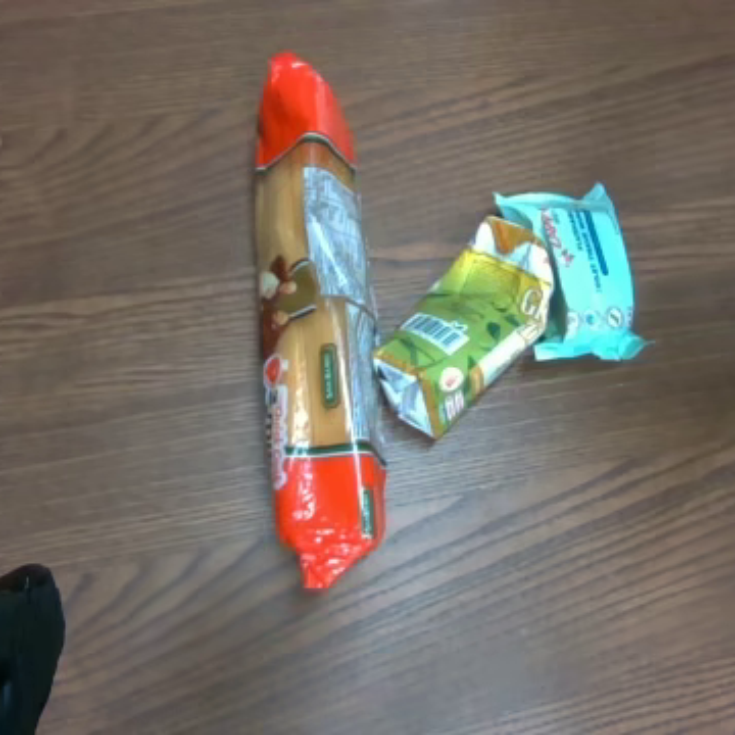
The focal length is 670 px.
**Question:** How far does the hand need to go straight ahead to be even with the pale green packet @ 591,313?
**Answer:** 29.1 cm

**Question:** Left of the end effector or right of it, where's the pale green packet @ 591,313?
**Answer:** Right

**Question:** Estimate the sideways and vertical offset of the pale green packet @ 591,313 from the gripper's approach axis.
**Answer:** Right: 11.3 cm, then down: 6.9 cm

